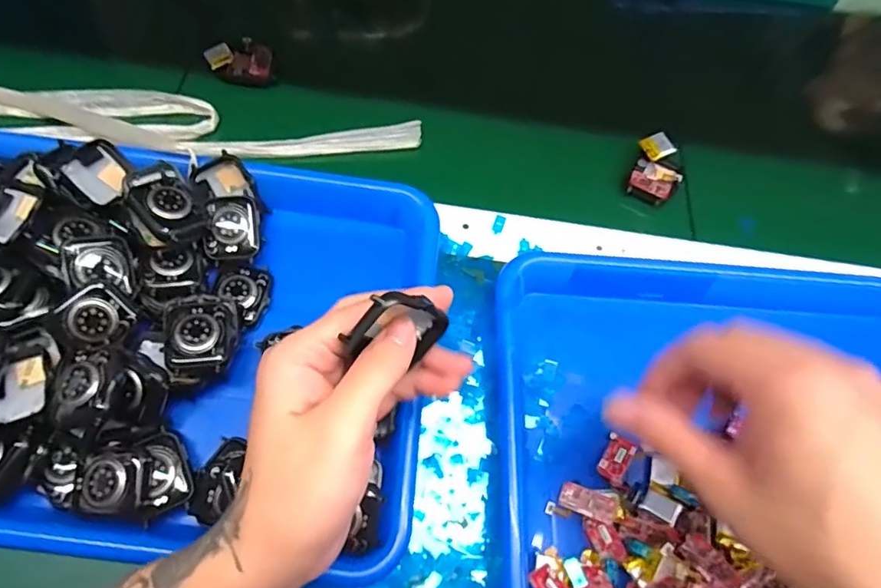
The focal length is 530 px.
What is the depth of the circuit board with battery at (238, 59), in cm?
43.3
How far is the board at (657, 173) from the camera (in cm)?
41.3
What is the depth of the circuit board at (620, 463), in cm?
31.9
